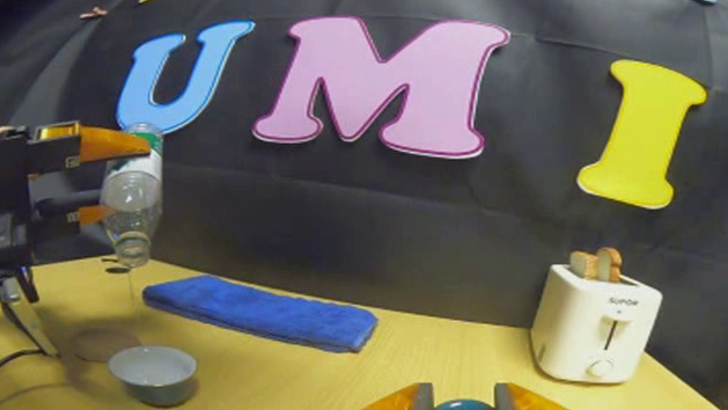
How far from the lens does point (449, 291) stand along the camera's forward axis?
60.2 cm

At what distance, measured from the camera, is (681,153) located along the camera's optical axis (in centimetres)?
44.7

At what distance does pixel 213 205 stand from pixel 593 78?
2.428 ft

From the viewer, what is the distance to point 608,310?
32.0cm

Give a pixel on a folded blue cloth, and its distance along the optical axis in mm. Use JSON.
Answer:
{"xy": [259, 312], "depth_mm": 528}

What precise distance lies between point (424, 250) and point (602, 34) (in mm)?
557

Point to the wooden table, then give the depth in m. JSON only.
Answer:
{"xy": [299, 402], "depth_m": 0.312}

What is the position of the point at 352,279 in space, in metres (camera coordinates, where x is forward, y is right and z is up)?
(0.647, -0.023, -0.149)

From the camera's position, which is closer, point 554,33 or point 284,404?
point 284,404

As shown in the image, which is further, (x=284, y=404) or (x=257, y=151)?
(x=257, y=151)

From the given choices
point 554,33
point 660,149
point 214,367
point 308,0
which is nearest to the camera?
point 214,367

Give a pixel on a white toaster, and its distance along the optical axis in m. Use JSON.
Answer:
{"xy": [596, 321], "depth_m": 0.328}

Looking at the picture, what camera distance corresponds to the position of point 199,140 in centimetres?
68.6

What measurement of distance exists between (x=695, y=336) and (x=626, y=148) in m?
0.432

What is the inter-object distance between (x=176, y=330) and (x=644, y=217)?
2.455 ft

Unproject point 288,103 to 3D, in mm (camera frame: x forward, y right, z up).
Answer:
(638, -143, 207)

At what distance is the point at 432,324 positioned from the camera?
1.891 feet

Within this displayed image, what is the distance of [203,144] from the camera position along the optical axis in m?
0.685

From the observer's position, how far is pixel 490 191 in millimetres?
560

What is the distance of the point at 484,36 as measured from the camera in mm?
562
